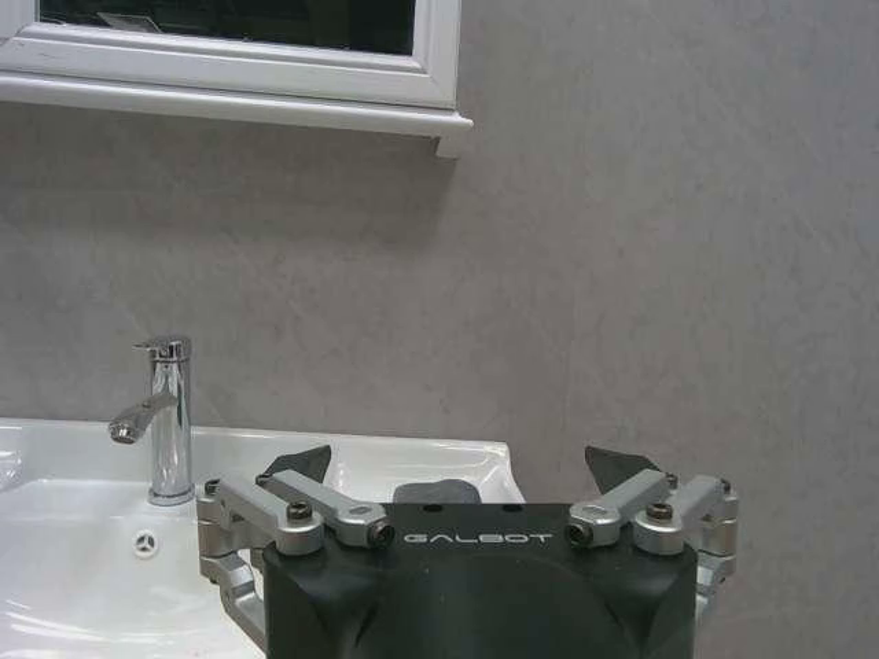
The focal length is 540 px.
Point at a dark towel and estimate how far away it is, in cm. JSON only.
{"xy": [437, 489], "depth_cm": 59.9}
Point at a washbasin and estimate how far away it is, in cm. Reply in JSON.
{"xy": [55, 455], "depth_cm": 64.6}
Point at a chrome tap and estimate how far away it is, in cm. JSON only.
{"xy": [169, 419], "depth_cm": 59.7}
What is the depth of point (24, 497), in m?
0.606
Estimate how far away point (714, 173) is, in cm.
69.9
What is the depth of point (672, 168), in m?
0.696
